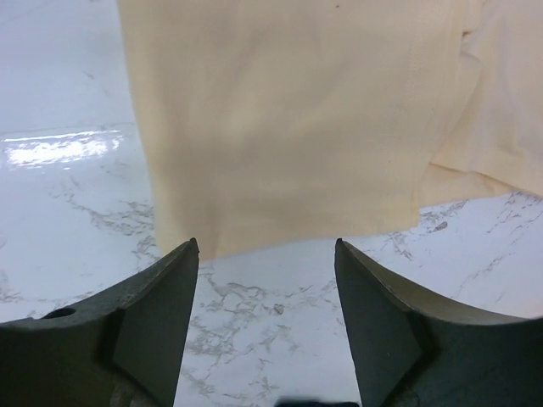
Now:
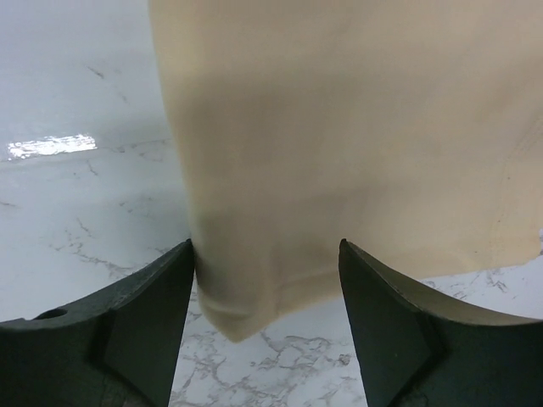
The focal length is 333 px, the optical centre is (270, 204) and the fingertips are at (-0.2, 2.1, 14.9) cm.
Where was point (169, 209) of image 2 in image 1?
[136, 172]
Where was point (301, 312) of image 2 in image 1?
[239, 263]
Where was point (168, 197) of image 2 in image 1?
[135, 163]
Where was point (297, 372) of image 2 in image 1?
[239, 316]
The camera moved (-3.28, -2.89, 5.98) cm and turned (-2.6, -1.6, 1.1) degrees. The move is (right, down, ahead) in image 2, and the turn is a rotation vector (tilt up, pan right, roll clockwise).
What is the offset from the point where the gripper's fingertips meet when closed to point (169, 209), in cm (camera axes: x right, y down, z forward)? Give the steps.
Match in image 1: (136, 172)
Lens distortion: small
Corrected for the turn = (136, 172) rotated by (2.6, 1.6, -1.1) degrees = (145, 160)
Parallax in y = 160 − 209 = -49 px
Pixels from centre = 160 − 204 = -44 px
Depth = (focal length × move down − pixels from centre × move ahead) ÷ parallax = (333 × (-2.89) − (-44) × 5.98) ÷ (-49) = (-962.37 − (-263.12)) ÷ (-49) = -699.25 ÷ (-49) = 14.3 cm
Right of the camera = (x − centre x) × depth ÷ focal length = (169 − 270) × 14.3 ÷ 333 = -4.3 cm
Down from the camera = (y − centre y) × depth ÷ focal length = (209 − 204) × 14.3 ÷ 333 = 0.2 cm
From the fingertips = (right, down, depth) − fingertips = (-4.3, 0.2, 14.3) − (-0.2, 2.1, 14.9) = (-4.1, -1.9, -0.6) cm
Would the fingertips close on that exact spot? maybe
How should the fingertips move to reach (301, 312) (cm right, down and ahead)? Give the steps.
Match in image 1: (239, 263)
Lens distortion: small
Corrected for the turn = (239, 263) rotated by (2.6, 1.6, -1.1) degrees = (250, 248)
Parallax in y = 248 − 312 = -64 px
Pixels from centre = 248 − 204 = 44 px
Depth = (focal length × move down − pixels from centre × move ahead) ÷ parallax = (333 × (-2.89) − 44 × 5.98) ÷ (-64) = (-962.37 − 263.12) ÷ (-64) = -1225.49 ÷ (-64) = 19.1 cm
Right of the camera = (x − centre x) × depth ÷ focal length = (301 − 270) × 19.1 ÷ 333 = 1.8 cm
Down from the camera = (y − centre y) × depth ÷ focal length = (312 − 204) × 19.1 ÷ 333 = 6.2 cm
From the fingertips = (right, down, depth) − fingertips = (1.8, 6.2, 19.1) − (-0.2, 2.1, 14.9) = (2.0, 4.1, 4.2) cm
Would the fingertips close on that exact spot? no
